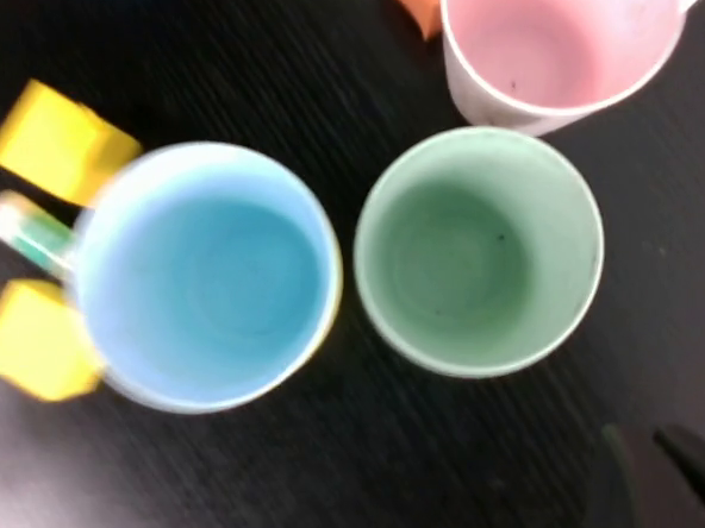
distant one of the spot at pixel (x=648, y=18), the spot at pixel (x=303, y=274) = the spot at pixel (x=303, y=274)
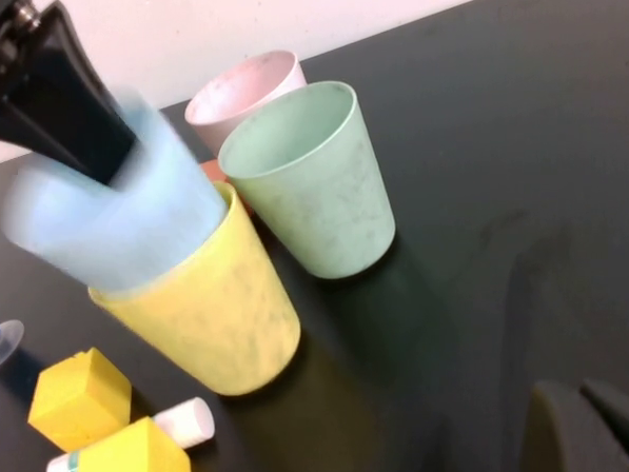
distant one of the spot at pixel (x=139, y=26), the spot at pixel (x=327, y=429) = the spot at pixel (x=139, y=26)
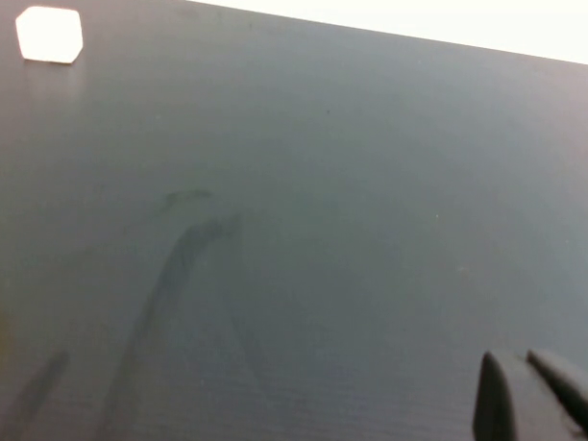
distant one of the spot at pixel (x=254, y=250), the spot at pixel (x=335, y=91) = the spot at pixel (x=335, y=91)
